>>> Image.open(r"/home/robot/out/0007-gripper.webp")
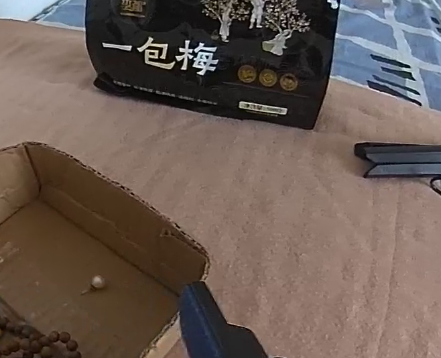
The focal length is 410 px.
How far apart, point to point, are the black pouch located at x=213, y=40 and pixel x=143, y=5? The distance from the black pouch located at x=213, y=40 to pixel x=143, y=5 is 71 millimetres.
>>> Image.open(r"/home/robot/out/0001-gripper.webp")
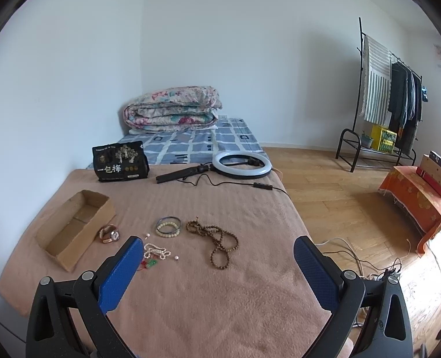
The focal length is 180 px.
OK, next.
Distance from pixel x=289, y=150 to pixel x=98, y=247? Between pixel x=98, y=247 and pixel x=289, y=150, the distance is 1853 millimetres.
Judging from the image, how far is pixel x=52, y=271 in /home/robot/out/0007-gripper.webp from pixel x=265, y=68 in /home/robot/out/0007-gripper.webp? Going straight from pixel x=52, y=271 in /home/robot/out/0007-gripper.webp to pixel x=265, y=68 in /home/robot/out/0007-gripper.webp covers 249 millimetres.
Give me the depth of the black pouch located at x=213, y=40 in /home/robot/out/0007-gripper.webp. In camera coordinates, the black pouch located at x=213, y=40 in /home/robot/out/0007-gripper.webp has a depth of 364 millimetres.
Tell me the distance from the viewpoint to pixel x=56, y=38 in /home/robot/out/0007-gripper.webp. Relative to the camera, pixel x=56, y=38 in /home/robot/out/0007-gripper.webp sits at a depth of 480 millimetres.
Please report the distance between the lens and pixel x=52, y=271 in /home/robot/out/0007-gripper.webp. Looking through the camera, pixel x=52, y=271 in /home/robot/out/0007-gripper.webp is about 254 millimetres away.
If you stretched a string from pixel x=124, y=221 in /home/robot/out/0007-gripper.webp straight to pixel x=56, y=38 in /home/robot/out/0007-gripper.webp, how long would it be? distance from pixel x=124, y=221 in /home/robot/out/0007-gripper.webp to pixel x=56, y=38 in /home/robot/out/0007-gripper.webp is roughly 341 millimetres
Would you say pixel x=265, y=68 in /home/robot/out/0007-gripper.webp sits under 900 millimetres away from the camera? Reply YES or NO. YES.
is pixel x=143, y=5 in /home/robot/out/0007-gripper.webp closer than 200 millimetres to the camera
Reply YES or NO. NO.
